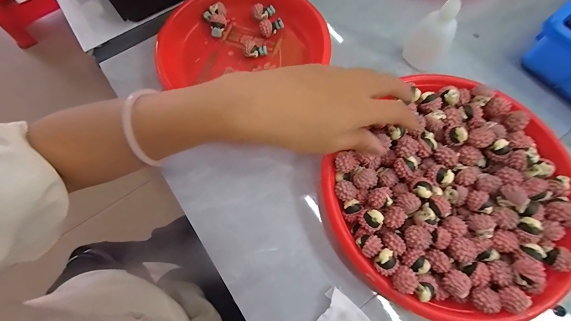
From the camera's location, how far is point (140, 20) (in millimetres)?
349

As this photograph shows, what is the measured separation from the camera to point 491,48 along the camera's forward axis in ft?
1.092

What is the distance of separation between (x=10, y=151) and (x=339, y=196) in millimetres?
258

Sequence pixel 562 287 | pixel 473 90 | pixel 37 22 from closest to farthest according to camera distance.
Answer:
1. pixel 562 287
2. pixel 473 90
3. pixel 37 22

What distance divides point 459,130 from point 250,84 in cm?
20.8

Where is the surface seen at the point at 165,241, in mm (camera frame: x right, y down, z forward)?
(-196, 133, 431)

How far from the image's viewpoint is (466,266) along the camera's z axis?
22.1 cm

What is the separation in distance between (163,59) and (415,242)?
1.095 feet

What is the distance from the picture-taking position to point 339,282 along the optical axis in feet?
0.803

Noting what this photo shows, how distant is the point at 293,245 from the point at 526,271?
189 mm

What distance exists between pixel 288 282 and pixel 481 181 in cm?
20.3

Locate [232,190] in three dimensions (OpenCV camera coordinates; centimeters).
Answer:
(-5.6, 3.2, 28.0)

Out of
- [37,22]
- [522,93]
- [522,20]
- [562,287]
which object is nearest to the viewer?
[562,287]

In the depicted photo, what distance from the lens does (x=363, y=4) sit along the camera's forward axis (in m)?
0.400

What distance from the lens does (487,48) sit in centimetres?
33.3

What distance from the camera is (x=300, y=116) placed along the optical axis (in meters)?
0.176

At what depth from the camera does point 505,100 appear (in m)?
0.265

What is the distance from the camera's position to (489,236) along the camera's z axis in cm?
23.1

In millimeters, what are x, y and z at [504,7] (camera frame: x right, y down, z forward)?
(294, -205, 353)

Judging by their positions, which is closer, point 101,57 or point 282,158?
point 282,158

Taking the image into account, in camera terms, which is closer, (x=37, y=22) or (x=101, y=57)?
(x=101, y=57)

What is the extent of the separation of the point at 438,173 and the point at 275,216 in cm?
16.1

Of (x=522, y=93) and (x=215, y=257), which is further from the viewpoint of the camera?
(x=522, y=93)
